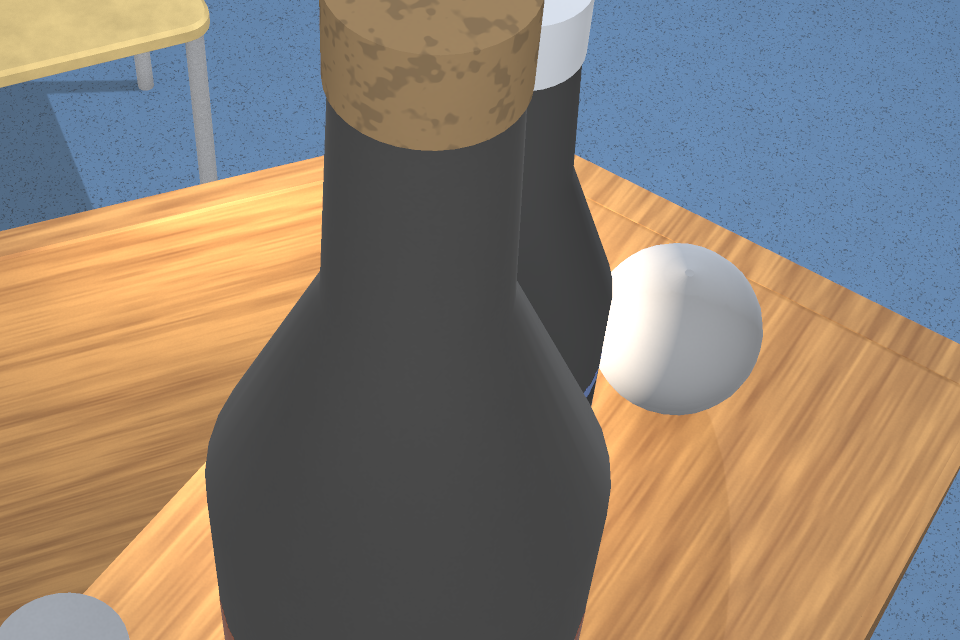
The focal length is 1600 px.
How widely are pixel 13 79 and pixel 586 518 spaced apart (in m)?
2.086

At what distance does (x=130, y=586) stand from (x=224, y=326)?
17.3 cm

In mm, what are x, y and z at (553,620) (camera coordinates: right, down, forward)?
(13, 55, 294)

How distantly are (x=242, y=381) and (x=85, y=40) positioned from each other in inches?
81.76

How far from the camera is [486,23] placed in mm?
207

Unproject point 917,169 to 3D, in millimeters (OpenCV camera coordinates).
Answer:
(780, -268, 2860)

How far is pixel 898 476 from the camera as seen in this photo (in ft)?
1.747

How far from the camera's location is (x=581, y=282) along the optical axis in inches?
14.74

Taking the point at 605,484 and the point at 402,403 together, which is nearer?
the point at 402,403

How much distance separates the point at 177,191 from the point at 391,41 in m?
0.403

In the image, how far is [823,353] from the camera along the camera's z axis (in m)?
0.564

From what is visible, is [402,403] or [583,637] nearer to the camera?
[402,403]

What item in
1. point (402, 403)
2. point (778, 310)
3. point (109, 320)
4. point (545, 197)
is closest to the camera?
point (402, 403)

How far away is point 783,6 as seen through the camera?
122.92 inches

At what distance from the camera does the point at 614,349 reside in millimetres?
513

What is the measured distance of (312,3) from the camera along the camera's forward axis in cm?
304.3

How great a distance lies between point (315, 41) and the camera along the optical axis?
2.977m

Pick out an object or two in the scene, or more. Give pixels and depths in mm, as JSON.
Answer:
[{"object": "ball", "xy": [680, 329], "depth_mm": 501}]
